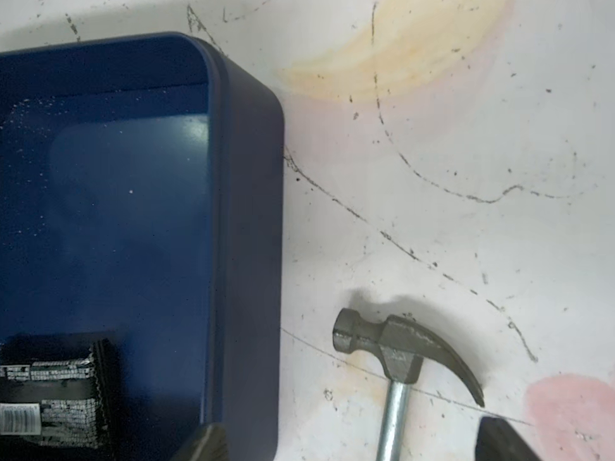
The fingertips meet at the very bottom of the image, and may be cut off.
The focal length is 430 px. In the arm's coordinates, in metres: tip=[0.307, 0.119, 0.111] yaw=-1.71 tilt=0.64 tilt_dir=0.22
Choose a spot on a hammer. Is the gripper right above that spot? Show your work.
Hammer: pixel (397, 340)
Spot straight below the gripper: (400, 363)
Gap right in the picture ≈ -0.001 m
Gap up in the picture ≈ 0.008 m
Picture right, in the arm's axes = (cos(yaw), sin(yaw)) = (cos(-1.71), sin(-1.71)) = (-0.139, -0.990)
Picture up, in the arm's axes = (-sin(yaw), cos(yaw)) = (0.990, -0.139)
Move = gap right × picture right + gap up × picture up = -0.001 × (-0.139, -0.990) + 0.008 × (0.990, -0.139) = (0.008, 0.000) m
Goal = tip + move = (0.307, 0.119) + (0.008, 0.000) = (0.315, 0.119) m
Length of the move = √(0.008² + 0.000²) = 0.008 m
Lined up (within 0.02 m)? 0.008 < 0.02, so yes
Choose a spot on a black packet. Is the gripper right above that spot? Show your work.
Black packet: pixel (51, 417)
Spot straight below the gripper: (400, 363)
Gap right in the picture ≈ -0.173 m
Gap up in the picture ≈ -0.035 m
Picture right, in the arm's axes = (cos(yaw), sin(yaw)) = (cos(-1.71), sin(-1.71)) = (-0.139, -0.990)
Picture up, in the arm's axes = (-sin(yaw), cos(yaw)) = (0.990, -0.139)
Move = gap right × picture right + gap up × picture up = -0.173 × (-0.139, -0.990) + (-0.035) × (0.990, -0.139) = (-0.011, 0.176) m
Goal = tip + move = (0.307, 0.119) + (-0.011, 0.176) = (0.296, 0.295) m
Length of the move = √((-0.011)² + 0.176²) = 0.176 m
Lined up (within 0.02 m)? 0.176 ≥ 0.02, so no
